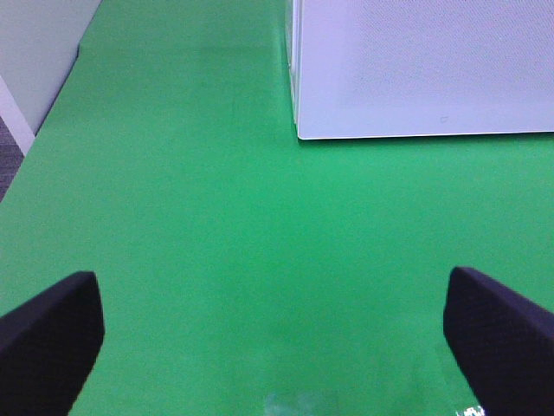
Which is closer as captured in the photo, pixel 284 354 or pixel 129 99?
pixel 284 354

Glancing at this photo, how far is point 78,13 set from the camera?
74.7 cm

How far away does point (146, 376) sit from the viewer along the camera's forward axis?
0.36 meters

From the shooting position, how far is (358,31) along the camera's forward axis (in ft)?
1.47

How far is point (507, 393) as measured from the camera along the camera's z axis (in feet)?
0.31

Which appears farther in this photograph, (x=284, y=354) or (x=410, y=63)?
(x=410, y=63)

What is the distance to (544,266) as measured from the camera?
425 mm

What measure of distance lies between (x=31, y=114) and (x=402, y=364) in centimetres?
55.2

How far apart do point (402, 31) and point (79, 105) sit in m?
0.45

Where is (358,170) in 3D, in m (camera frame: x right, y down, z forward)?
(0.102, -0.023, 0.523)

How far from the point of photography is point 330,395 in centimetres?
34.6

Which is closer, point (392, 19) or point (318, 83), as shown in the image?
point (392, 19)

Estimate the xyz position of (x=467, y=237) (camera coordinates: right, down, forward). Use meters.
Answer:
(0.200, 0.051, 0.450)

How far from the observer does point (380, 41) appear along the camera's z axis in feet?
1.49

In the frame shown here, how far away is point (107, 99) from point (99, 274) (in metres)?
0.31

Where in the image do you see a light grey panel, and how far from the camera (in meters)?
[39, 61], 0.613 meters

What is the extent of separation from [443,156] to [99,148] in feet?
1.44

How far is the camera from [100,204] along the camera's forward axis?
1.617 ft
